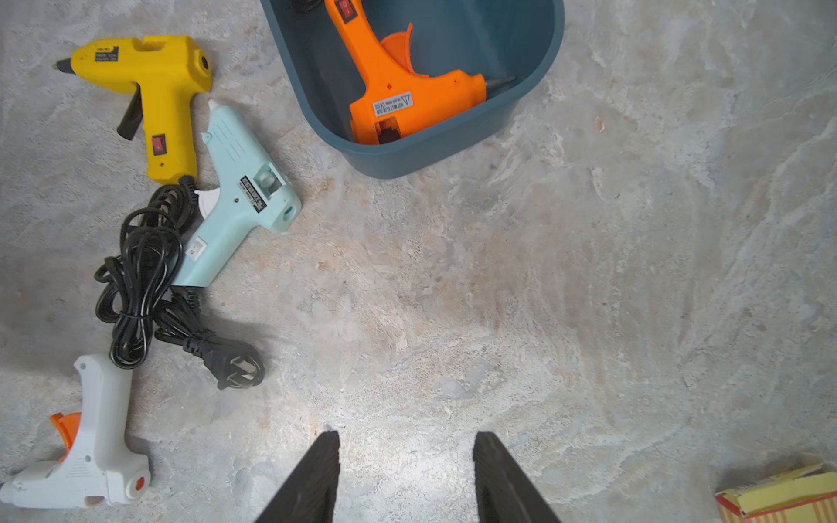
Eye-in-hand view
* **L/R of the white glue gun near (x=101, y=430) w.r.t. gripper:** Left.
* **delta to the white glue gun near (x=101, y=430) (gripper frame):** Left: 24 cm, down: 11 cm, forward: 9 cm.
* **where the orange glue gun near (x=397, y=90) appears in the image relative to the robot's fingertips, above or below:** Above.
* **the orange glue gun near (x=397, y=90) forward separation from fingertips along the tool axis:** 19 cm.
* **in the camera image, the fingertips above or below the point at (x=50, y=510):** Above.
